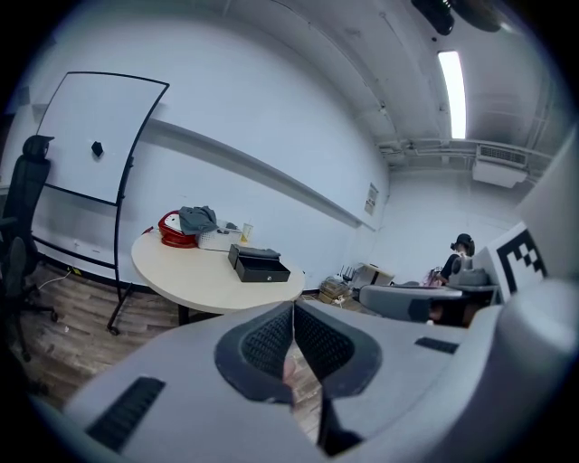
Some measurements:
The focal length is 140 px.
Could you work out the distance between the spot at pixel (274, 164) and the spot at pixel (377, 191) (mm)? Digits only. 2316
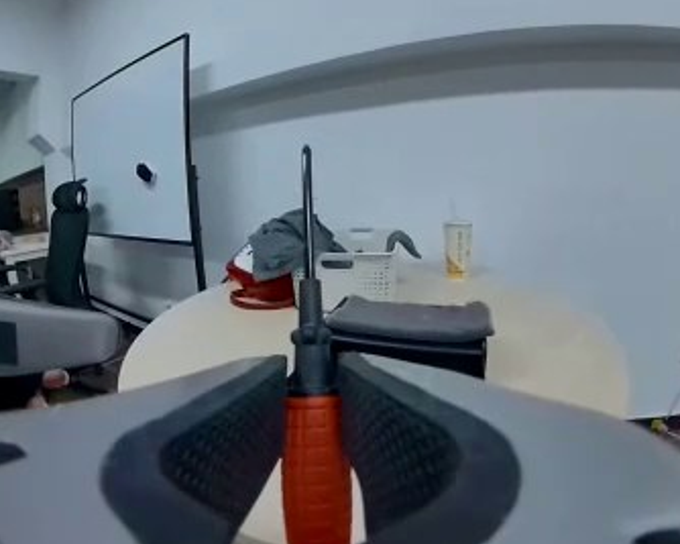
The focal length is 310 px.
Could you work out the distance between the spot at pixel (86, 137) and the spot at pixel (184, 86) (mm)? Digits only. 976
